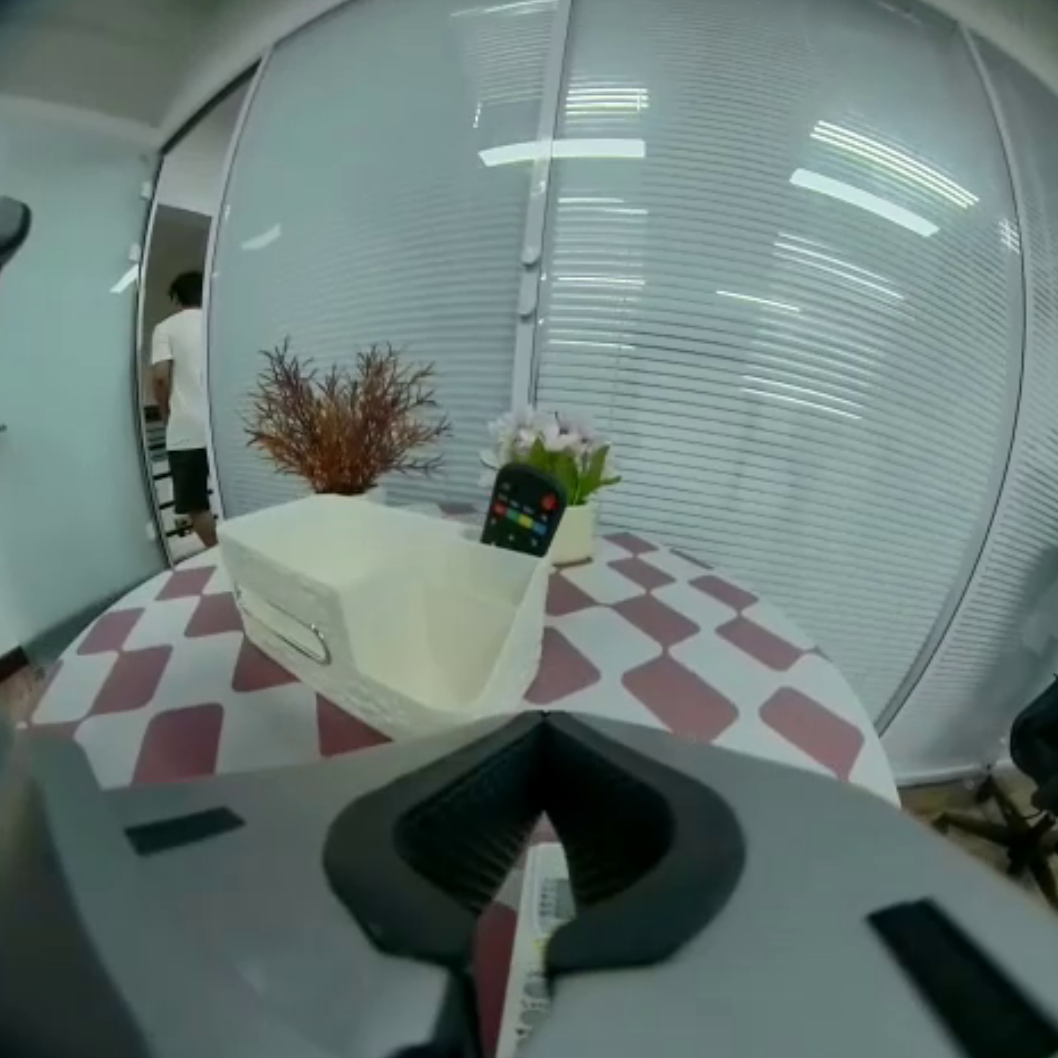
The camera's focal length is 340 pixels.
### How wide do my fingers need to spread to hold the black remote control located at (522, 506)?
Approx. 4.7 cm.

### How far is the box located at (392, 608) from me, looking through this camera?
Approx. 18.8 cm.

